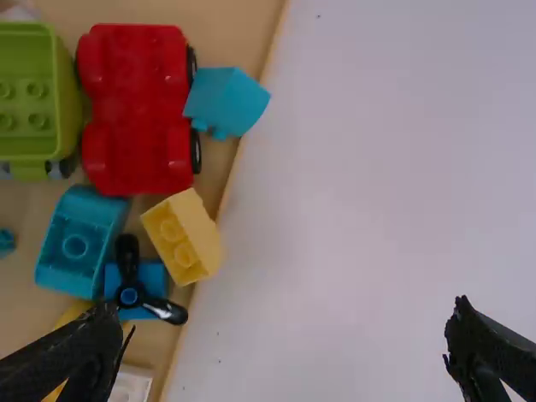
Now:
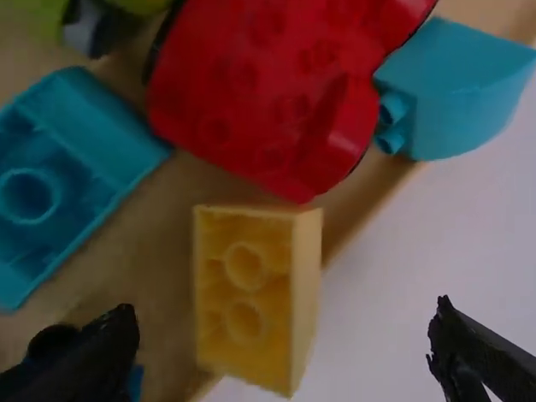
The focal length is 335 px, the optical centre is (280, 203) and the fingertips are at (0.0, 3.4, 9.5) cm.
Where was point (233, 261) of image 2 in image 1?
[165, 232]
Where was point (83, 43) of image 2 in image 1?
[58, 174]
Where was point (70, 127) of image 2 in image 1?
[75, 211]
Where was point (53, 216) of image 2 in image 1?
[89, 249]
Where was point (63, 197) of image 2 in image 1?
[89, 240]
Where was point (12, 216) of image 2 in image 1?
[72, 256]
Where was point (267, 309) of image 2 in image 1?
[186, 245]
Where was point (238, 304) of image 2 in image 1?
[178, 250]
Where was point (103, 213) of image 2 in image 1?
[105, 241]
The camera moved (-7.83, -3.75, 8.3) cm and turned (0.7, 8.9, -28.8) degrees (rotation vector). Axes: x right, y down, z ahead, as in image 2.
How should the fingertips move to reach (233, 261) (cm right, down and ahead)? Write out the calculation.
In image 1: (165, 232)
Lens distortion: small
With the camera's turn undone = (165, 232) rotated by (-0.7, -8.9, 28.8) degrees = (104, 162)
Disparity in x = 104 − 233 = -129 px
Pixels from centre = 104 − 280 = -176 px
Depth = (focal length × move right − pixels from centre × move ahead) ÷ disparity = (335 × (-7.83) − (-176) × 8.3) ÷ (-129) = (-2623.05 − (-1460.8)) ÷ (-129) = -1162.25 ÷ (-129) = 9.0 cm
Right of the camera = (x − centre x) × depth ÷ focal length = (233 − 280) × 9.0 ÷ 335 = -1.3 cm
Down from the camera = (y − centre y) × depth ÷ focal length = (261 − 203) × 9.0 ÷ 335 = 1.6 cm
From the fingertips = (right, down, depth) − fingertips = (-1.3, 1.6, 9.0) − (0.0, 3.4, 9.5) = (-1.3, -1.8, -0.5) cm
If I closed now, would that point be between the fingertips? no
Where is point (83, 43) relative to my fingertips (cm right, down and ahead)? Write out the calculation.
In image 1: (58, 174)
Lens distortion: small
With the camera's turn undone = (58, 174) rotated by (-0.7, -8.9, 28.8) degrees = (25, 46)
Disparity in x = 25 − 83 = -58 px
Pixels from centre = 25 − 280 = -255 px
Depth = (focal length × move right − pixels from centre × move ahead) ÷ disparity = (335 × (-7.83) − (-255) × 8.3) ÷ (-58) = (-2623.05 − (-2116.5)) ÷ (-58) = -506.55 ÷ (-58) = 8.7 cm
Right of the camera ≈ -5.2 cm
Down from the camera ≈ -4.2 cm
From the fingertips = (right, down, depth) − fingertips = (-5.2, -4.2, 8.7) − (0.0, 3.4, 9.5) = (-5.2, -7.6, -0.8) cm
If I closed now, would that point be between the fingertips? no
